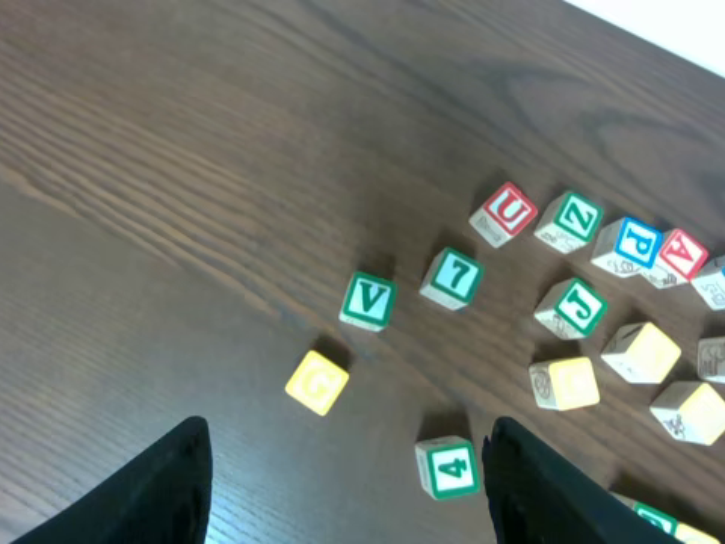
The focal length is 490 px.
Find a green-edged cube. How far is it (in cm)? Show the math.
Pixel: (443, 454)
Edges: (442, 439), (454, 498)
Span in the image = √((454 − 442)² + (498 − 439)²) = 60 px
Actual span ≈ 3.5 cm
Depth = focal length × actual span / span in the image = 490 × 3.5 / 60 = 28.6 cm
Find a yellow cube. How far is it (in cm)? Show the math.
Pixel: (316, 384)
Edges: (303, 404), (331, 361)
Span in the image = √((331 − 303)² + (404 − 361)²) = 51 px
Actual span ≈ 3.1 cm
Depth = focal length × actual span / span in the image = 490 × 3.1 / 51 = 29.8 cm
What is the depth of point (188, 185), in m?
0.35
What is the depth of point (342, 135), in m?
0.37
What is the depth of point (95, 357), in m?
0.33
